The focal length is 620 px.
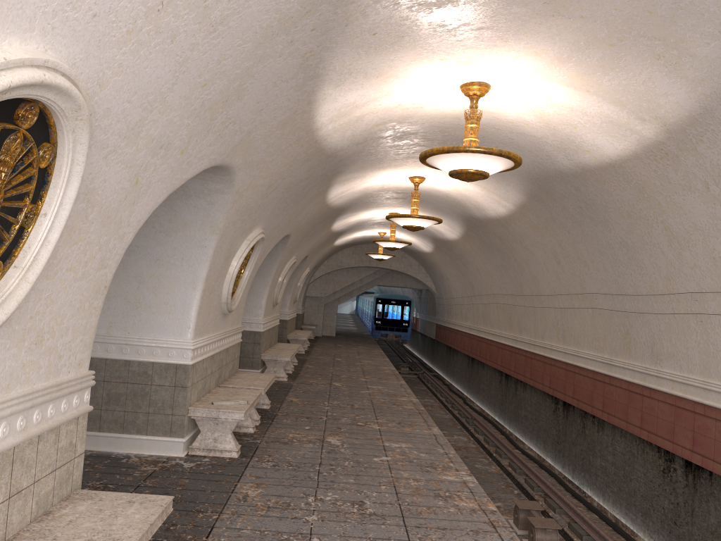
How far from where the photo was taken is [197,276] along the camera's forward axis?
6.64m

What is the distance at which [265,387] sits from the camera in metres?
8.65

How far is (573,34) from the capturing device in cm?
483

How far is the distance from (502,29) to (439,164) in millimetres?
1533

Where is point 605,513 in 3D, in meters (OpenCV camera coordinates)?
(3.55, 3.53, 9.06)

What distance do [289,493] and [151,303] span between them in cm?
251

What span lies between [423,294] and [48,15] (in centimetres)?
2926

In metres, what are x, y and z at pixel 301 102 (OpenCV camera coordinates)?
(-0.50, -1.42, 5.27)

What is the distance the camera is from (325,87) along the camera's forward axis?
527 cm

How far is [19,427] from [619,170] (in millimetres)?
6169

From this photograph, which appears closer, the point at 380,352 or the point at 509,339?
the point at 509,339

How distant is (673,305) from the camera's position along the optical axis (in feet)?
24.1

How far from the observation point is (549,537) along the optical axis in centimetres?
773

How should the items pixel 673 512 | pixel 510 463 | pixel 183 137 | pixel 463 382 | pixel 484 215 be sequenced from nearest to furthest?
pixel 183 137 < pixel 673 512 < pixel 510 463 < pixel 484 215 < pixel 463 382

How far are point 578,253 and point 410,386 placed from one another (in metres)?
13.0

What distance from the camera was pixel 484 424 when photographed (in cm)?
1401

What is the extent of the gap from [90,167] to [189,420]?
171 inches

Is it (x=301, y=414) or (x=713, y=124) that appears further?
(x=301, y=414)

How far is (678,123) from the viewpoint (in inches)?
212

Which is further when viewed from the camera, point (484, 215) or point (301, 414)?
point (484, 215)

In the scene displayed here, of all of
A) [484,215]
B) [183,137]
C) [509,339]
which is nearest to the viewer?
[183,137]

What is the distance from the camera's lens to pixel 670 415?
294 inches

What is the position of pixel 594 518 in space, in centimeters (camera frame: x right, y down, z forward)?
(330, 350, 881)
